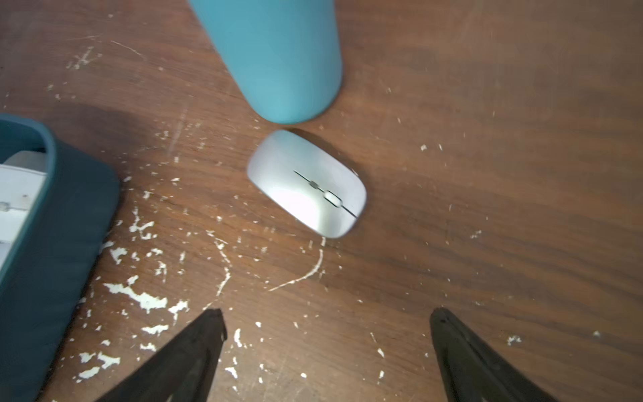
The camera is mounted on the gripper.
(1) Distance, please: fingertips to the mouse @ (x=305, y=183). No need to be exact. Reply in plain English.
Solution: About 110 mm.
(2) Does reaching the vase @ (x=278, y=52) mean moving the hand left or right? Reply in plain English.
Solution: Left.
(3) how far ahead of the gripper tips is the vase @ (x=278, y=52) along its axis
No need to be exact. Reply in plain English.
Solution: Approx. 114 mm.
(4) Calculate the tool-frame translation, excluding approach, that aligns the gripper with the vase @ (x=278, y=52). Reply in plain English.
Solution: Shift 31 mm to the left and 101 mm up.
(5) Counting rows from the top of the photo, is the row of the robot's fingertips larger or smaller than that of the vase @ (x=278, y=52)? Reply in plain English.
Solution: The row number is larger for the robot's fingertips.
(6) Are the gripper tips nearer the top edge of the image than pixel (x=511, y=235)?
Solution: No.
